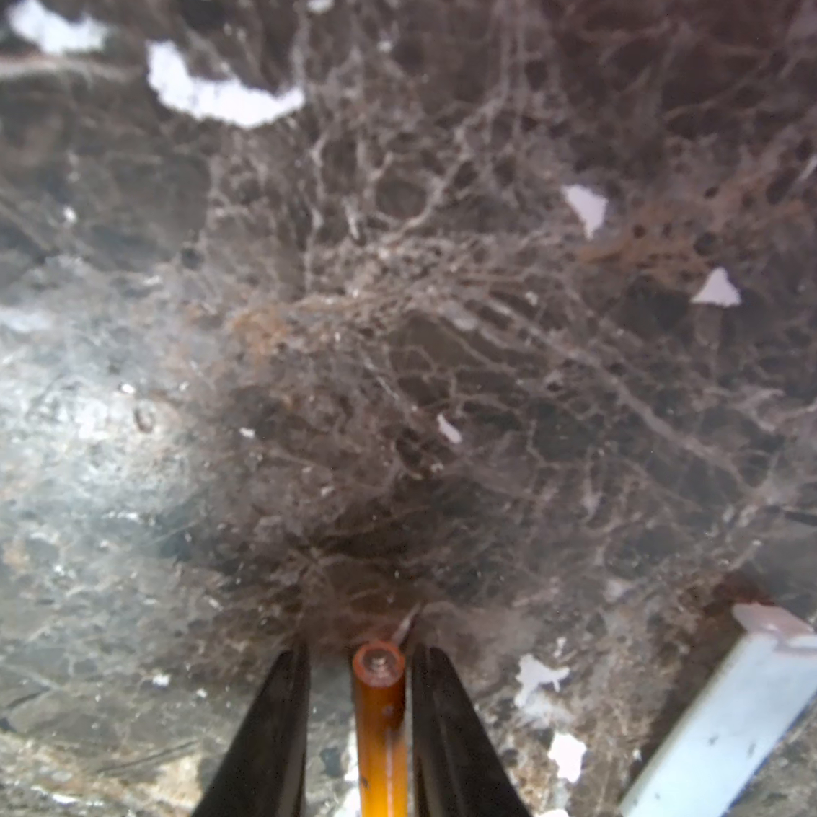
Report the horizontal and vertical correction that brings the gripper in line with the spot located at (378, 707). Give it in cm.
Right: 0.5 centimetres, down: 0.3 centimetres.
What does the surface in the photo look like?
dark brown veined stone, like marble
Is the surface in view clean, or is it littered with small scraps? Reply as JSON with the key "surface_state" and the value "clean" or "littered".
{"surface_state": "littered"}
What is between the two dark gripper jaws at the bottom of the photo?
an orange cylindrical object
